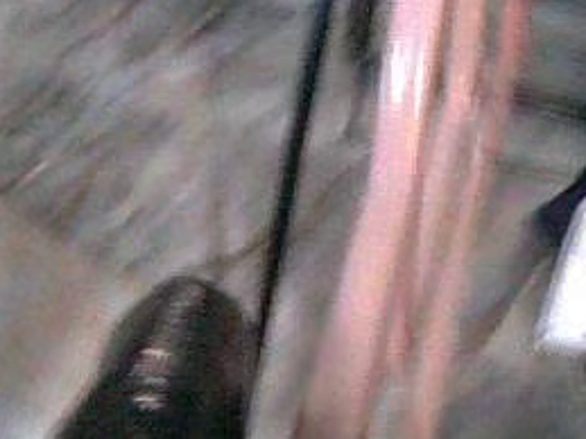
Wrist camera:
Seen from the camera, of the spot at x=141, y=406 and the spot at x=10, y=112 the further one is the spot at x=10, y=112.
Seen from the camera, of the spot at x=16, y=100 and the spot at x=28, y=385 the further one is the spot at x=16, y=100.
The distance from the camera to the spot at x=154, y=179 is 108.8 cm.
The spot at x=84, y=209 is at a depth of 104.1 cm.
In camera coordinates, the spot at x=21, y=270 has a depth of 96.6 cm.
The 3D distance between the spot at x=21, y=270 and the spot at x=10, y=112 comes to 26.4 cm.
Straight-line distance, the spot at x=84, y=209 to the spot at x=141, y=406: 99.4 cm.
